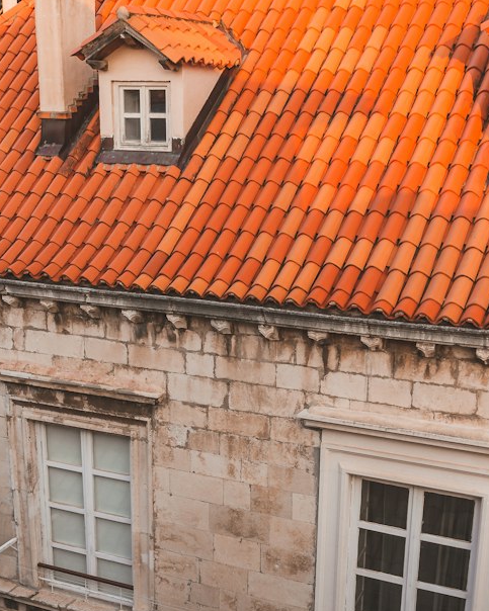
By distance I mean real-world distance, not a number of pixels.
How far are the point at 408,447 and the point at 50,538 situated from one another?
405 centimetres

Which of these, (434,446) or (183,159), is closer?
(434,446)

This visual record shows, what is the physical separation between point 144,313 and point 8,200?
2297mm

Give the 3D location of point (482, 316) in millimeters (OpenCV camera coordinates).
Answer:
(1694, 87, 6698)

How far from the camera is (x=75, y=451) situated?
355 inches

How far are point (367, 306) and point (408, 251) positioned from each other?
2.25ft

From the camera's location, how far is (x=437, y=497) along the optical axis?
7492 millimetres

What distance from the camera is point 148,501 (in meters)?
8.51

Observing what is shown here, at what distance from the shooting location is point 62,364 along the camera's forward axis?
872cm

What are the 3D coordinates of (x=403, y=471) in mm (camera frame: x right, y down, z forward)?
(1284, 1346, 7403)

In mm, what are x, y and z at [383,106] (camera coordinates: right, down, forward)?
(1268, -1798, 8863)

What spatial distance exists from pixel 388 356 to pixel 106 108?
4152 millimetres

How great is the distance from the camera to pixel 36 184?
9.62 meters

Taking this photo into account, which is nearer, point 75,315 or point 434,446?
point 434,446

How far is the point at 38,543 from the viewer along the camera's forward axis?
929 cm

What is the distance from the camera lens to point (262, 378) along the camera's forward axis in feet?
25.7

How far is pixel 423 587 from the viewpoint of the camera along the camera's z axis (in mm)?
7573

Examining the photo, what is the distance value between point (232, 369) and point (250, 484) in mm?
1032

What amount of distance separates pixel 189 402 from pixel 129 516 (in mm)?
1516

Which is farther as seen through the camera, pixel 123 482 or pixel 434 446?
pixel 123 482

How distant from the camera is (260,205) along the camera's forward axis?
837 cm
